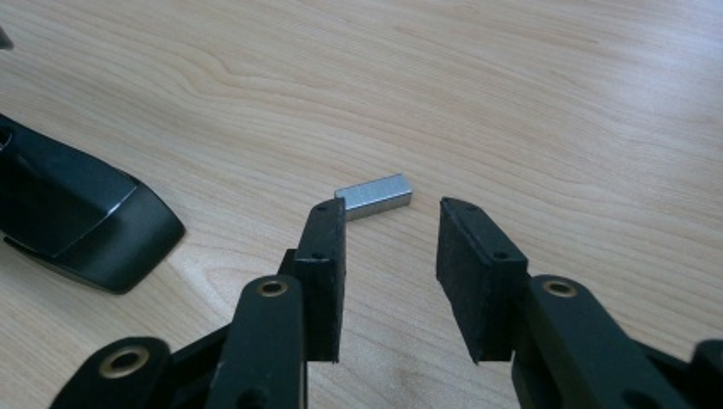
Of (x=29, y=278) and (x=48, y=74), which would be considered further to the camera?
(x=48, y=74)

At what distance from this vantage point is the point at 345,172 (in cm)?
19.3

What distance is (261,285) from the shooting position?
0.229 feet

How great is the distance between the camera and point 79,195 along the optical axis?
6.36 inches

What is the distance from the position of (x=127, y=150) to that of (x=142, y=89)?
0.053 meters

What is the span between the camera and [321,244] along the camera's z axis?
7.9 centimetres

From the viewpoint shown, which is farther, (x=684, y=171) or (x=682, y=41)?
(x=682, y=41)

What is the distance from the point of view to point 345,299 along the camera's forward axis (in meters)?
0.153

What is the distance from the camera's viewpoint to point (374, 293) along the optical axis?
0.508 feet

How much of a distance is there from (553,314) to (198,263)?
5.64 inches

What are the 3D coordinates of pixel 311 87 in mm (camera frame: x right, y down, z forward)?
(-31, -74, 235)

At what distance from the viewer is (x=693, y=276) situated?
16.4 cm

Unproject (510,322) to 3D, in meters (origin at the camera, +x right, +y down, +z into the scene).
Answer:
(0.030, 0.024, 0.075)

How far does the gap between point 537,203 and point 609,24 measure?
21.3cm

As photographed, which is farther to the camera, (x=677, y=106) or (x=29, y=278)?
(x=677, y=106)

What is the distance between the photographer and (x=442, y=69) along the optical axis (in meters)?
0.251

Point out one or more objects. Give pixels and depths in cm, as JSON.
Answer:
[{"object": "small silver-grey metal block", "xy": [372, 195], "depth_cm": 17.3}]

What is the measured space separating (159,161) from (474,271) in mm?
179
